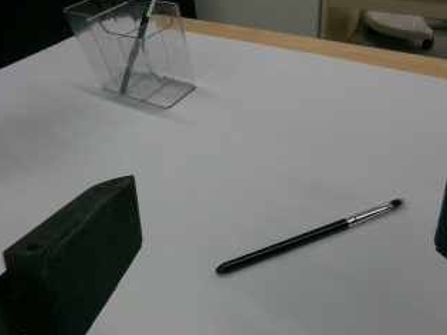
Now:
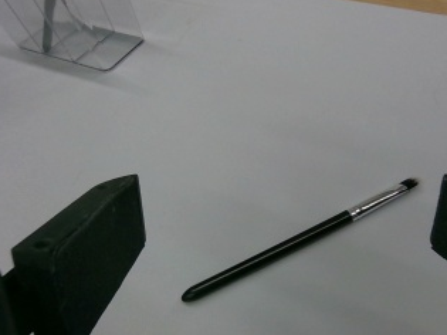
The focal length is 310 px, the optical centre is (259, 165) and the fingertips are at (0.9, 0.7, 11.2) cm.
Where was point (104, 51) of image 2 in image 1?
[165, 93]
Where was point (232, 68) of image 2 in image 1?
[263, 111]
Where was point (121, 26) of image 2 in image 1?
[180, 75]
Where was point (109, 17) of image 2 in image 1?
[172, 68]
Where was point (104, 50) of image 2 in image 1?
[165, 92]
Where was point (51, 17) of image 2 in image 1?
[131, 66]
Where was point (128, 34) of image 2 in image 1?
[184, 82]
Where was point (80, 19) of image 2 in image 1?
[151, 68]
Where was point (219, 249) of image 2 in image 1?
[246, 239]
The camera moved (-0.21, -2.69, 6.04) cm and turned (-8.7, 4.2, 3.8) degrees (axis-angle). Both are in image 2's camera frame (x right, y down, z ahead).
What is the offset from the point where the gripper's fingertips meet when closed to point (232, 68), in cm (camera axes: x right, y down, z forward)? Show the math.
Same point in image 1: (263, 111)
Lens distortion: small
Without the rotation = (263, 111) rotated by (8.7, -4.2, -3.8) degrees = (235, 61)
Shift in y = 61 - 68 = -7 px, too small to triangulate
Depth ≈ 27.5 cm
Right of the camera = (x - centre x) · depth / focal length = (232 - 259) · 27.5 / 310 = -2.4 cm
Down from the camera = (y - centre y) · depth / focal length = (68 - 165) · 27.5 / 310 = -8.6 cm
From the fingertips = (right, down, depth) - fingertips = (-2.4, -8.6, 27.5) - (0.9, 0.7, 11.2) = (-3.3, -9.3, 16.3) cm
Between the fingers? no
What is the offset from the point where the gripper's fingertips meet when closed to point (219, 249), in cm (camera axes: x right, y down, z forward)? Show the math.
Same point in image 1: (246, 239)
Lens distortion: small
Without the rotation = (246, 239) rotated by (8.7, -4.2, -3.8) degrees = (227, 192)
Shift in y = 192 - 249 = -57 px
Pixels from centre = 192 - 165 = 27 px
Depth = (focal length · move down - pixels from centre · move ahead) / shift = (310 · (-2.69) - 27 · 6.04) / (-57) = (-833.9 - 163.08) / (-57) = -996.98 / (-57) = 17.5 cm
Right of the camera = (x - centre x) · depth / focal length = (219 - 259) · 17.5 / 310 = -2.3 cm
Down from the camera = (y - centre y) · depth / focal length = (249 - 165) · 17.5 / 310 = 4.7 cm
From the fingertips = (right, down, depth) - fingertips = (-2.3, 4.7, 17.5) - (0.9, 0.7, 11.2) = (-3.2, 4.0, 6.3) cm
Between the fingers? no
